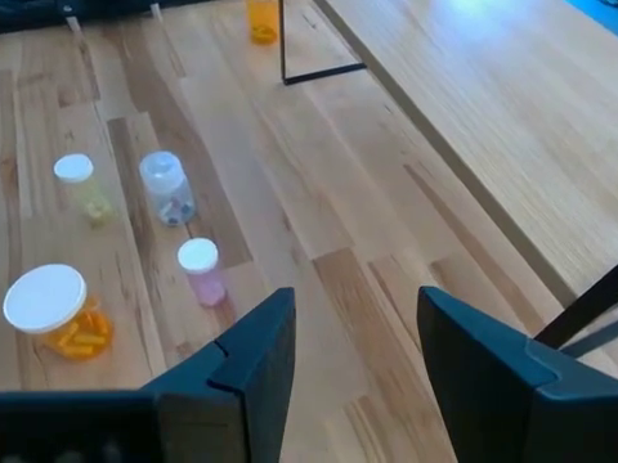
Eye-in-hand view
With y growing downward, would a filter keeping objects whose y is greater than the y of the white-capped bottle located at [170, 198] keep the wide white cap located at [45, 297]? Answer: yes
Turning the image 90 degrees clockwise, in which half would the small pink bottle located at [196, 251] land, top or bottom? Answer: top
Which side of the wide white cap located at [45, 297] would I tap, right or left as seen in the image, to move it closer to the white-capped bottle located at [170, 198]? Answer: left
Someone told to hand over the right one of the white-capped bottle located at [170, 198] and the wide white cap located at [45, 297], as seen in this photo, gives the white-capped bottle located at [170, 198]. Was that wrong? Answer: no
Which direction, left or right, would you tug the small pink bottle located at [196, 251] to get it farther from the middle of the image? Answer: left
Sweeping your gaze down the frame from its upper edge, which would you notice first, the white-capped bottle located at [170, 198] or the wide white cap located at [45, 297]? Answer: the white-capped bottle
